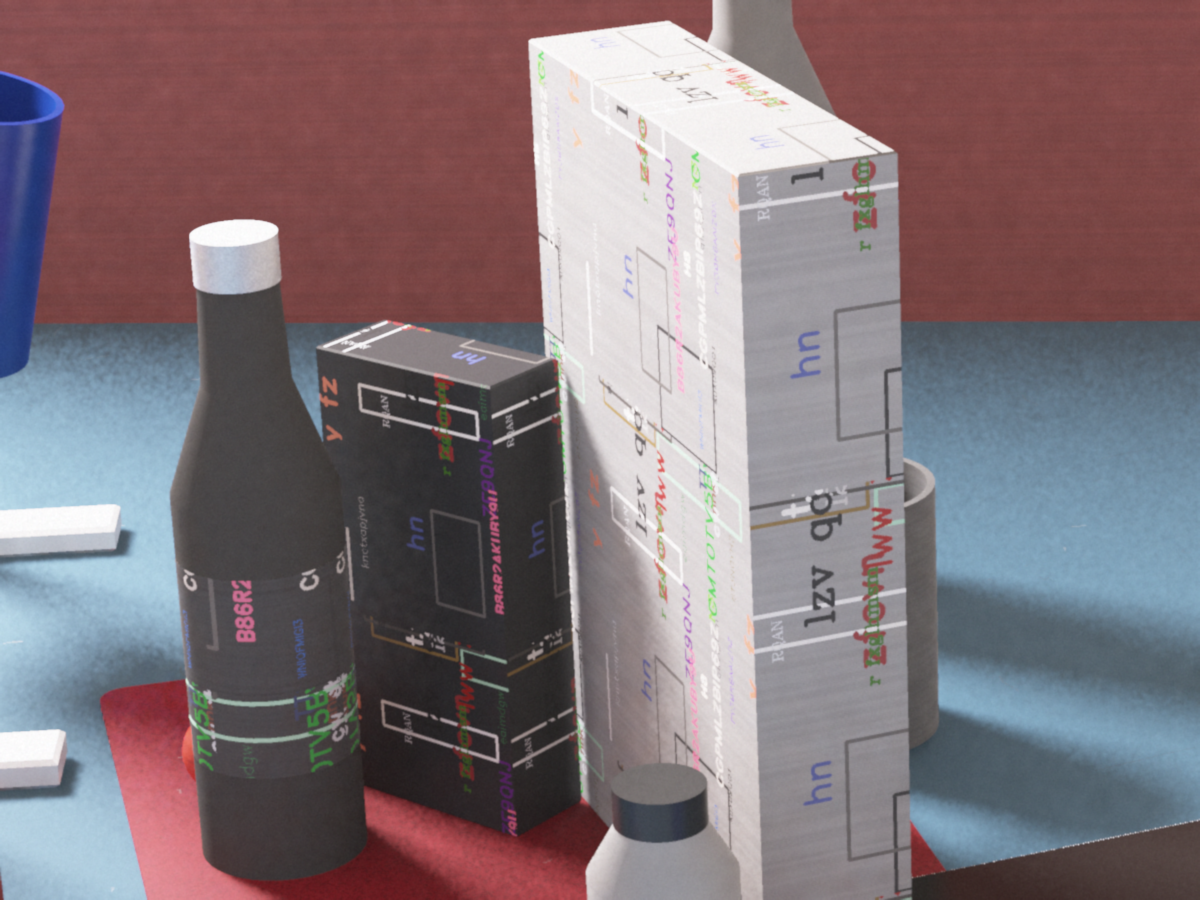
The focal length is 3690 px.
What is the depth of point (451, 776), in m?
1.345
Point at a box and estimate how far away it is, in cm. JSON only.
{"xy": [456, 570], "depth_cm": 131.1}
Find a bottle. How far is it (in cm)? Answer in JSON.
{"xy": [263, 586], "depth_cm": 127.0}
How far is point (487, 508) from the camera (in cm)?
129.1
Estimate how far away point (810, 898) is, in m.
1.195
